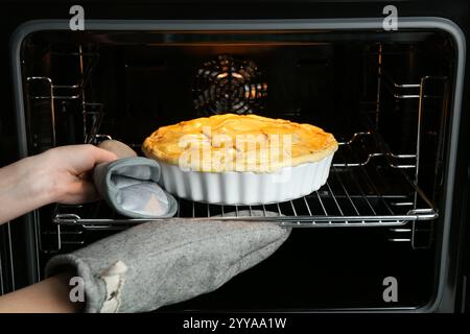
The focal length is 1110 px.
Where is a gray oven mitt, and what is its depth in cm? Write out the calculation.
Position in the image: (167, 261)
Endpoints: (48, 276), (288, 234)
Size in the image = sqrt((288 - 48)^2 + (276 - 234)^2) = 244 px
True size ≈ 27.2 cm
Distance = focal length * true size / size in the image = 1110 * 27.2 / 244 = 123.7 cm
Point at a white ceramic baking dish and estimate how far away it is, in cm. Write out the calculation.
Position in the image: (247, 183)
Endpoints: (163, 187), (326, 179)
Size in the image = sqrt((326 - 163)^2 + (187 - 179)^2) = 163 px
True size ≈ 19.6 cm
Distance = focal length * true size / size in the image = 1110 * 19.6 / 163 = 133.5 cm
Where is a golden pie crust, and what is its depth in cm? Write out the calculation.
Position in the image: (238, 143)
Endpoints: (142, 145), (336, 143)
Size in the image = sqrt((336 - 142)^2 + (145 - 143)^2) = 194 px
True size ≈ 24.0 cm
Distance = focal length * true size / size in the image = 1110 * 24.0 / 194 = 137.3 cm
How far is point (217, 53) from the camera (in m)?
1.526
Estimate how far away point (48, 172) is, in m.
1.282
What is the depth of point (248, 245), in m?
1.281
